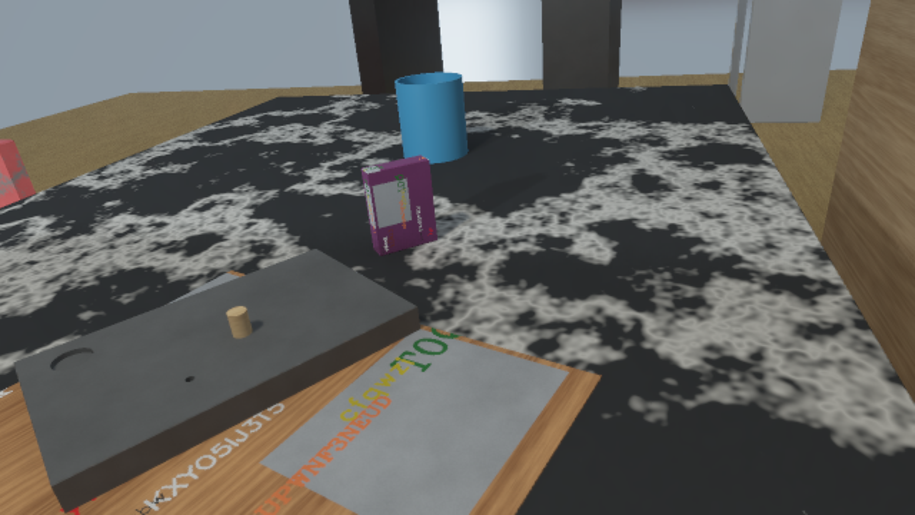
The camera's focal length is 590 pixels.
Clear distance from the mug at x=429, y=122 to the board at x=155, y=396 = 10 inches
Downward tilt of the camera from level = 26 degrees
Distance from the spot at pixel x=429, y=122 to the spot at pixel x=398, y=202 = 9 inches
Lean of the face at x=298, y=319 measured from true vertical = 90 degrees
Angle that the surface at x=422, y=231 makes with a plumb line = 0 degrees
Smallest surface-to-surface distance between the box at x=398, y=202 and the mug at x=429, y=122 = 8 inches
